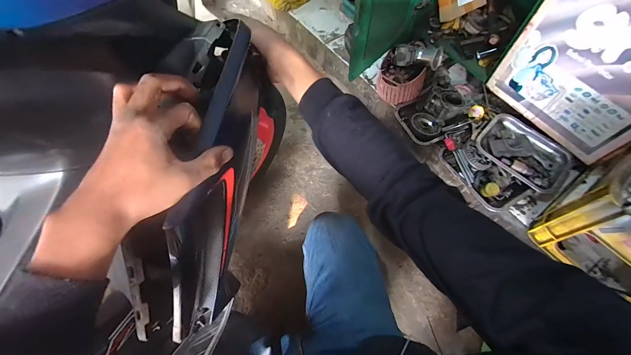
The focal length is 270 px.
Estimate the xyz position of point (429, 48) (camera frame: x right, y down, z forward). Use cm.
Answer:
(46.6, -52.6, 110.9)

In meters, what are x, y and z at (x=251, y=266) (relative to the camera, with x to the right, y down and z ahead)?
(-0.210, 0.291, 0.890)

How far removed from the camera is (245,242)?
936mm

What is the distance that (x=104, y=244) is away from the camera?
0.207 metres

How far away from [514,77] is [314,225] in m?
0.797

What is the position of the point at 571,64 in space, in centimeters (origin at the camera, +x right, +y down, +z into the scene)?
(69.1, -30.5, 73.4)

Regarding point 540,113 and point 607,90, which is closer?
point 607,90

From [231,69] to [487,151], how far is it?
2.751 feet

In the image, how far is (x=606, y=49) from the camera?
26.30 inches

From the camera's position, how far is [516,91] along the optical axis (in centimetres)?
87.8

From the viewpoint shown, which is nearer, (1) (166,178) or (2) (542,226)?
(1) (166,178)

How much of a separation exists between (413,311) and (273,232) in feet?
1.644

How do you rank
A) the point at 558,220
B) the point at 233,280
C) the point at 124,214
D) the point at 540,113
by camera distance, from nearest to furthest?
the point at 124,214
the point at 233,280
the point at 558,220
the point at 540,113

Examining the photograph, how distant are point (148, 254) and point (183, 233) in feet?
0.120

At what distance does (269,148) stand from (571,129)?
922 mm

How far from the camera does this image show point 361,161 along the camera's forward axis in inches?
13.91

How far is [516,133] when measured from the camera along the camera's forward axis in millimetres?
879

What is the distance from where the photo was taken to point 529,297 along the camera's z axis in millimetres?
228

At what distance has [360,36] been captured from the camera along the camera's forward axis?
0.834 metres

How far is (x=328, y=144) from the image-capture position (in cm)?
38.2

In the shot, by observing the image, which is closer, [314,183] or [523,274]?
[523,274]

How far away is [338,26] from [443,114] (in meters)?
0.685

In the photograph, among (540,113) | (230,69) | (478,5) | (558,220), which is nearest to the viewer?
(230,69)
